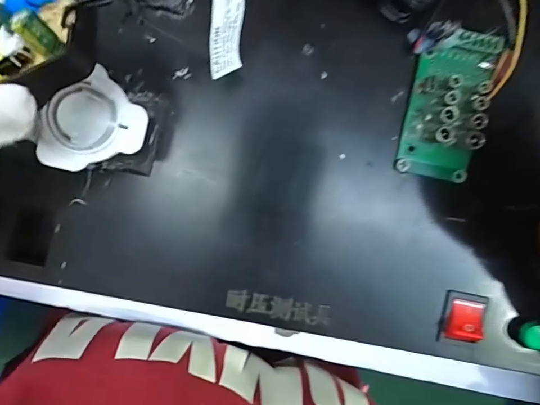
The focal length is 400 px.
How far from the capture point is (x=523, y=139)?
0.241 m

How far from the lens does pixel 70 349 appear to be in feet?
0.744

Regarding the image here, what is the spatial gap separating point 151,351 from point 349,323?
0.654 ft

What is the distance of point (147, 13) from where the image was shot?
209 mm

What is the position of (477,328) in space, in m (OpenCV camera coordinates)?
(0.117, 0.071, 0.224)

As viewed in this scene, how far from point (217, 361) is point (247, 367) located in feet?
0.088

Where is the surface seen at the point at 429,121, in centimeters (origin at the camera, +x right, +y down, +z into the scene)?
(8.8, -4.5, 21.9)

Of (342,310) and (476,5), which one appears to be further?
(342,310)

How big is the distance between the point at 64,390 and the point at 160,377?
0.048 meters

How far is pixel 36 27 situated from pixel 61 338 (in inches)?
7.48

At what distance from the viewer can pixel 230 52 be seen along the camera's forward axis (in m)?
0.175

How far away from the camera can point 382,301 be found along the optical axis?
346 mm

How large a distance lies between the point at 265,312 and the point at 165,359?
6.5cm

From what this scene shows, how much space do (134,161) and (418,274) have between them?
236 mm

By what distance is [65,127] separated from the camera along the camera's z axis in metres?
0.172

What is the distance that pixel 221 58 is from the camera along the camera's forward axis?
17.3 cm

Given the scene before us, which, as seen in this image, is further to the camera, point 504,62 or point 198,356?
point 198,356

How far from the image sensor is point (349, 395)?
10.11 inches

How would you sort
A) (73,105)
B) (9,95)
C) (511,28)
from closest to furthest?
(9,95) < (73,105) < (511,28)

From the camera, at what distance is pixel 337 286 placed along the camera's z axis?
38.5cm

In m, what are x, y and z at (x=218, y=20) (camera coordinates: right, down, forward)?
(-0.021, -0.073, 0.160)

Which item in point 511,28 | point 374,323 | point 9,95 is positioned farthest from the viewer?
point 374,323

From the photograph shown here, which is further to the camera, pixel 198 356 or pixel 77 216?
pixel 198 356
